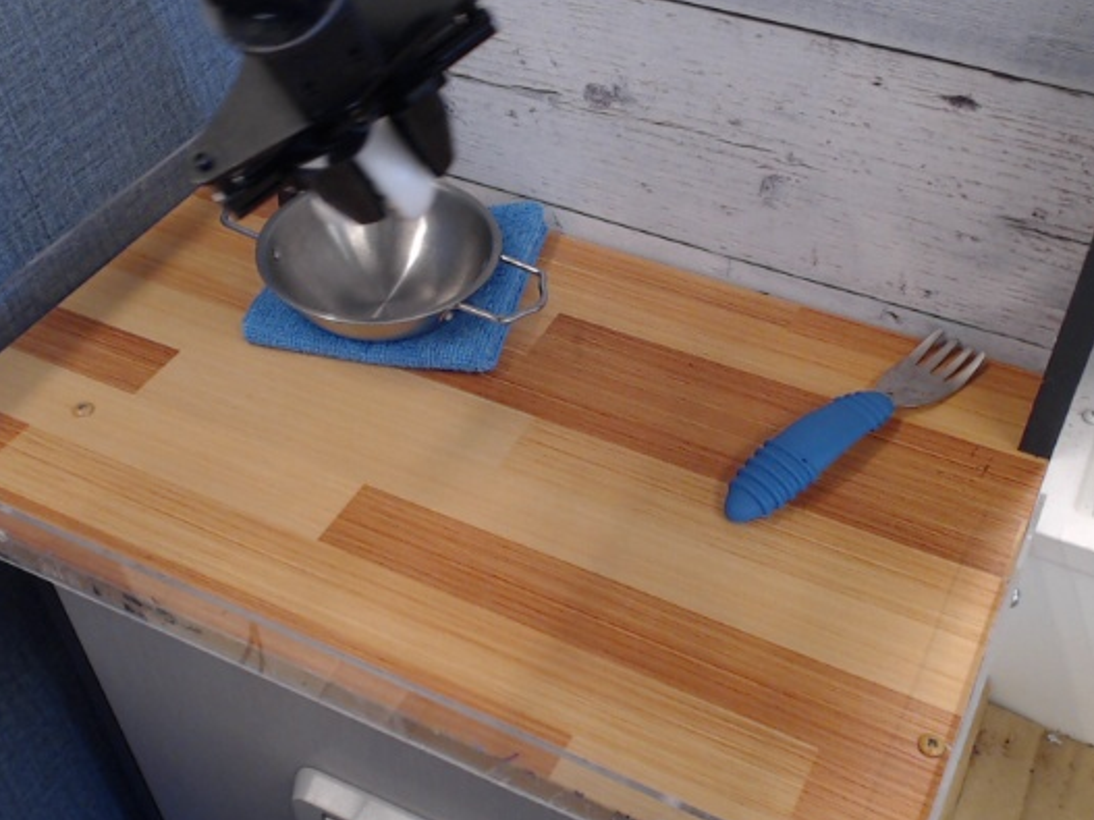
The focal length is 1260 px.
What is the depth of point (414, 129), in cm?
39.9
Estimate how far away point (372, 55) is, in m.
0.362
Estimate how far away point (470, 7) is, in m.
0.387
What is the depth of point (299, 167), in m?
0.384
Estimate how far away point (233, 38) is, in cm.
32.8
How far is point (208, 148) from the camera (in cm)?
37.4
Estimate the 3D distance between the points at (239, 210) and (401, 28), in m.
0.076
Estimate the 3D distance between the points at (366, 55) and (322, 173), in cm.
4.3
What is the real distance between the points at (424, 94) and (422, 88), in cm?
0.2
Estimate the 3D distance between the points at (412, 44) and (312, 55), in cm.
3.7
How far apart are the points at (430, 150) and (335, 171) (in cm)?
3.8
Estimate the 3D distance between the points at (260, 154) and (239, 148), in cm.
0.6
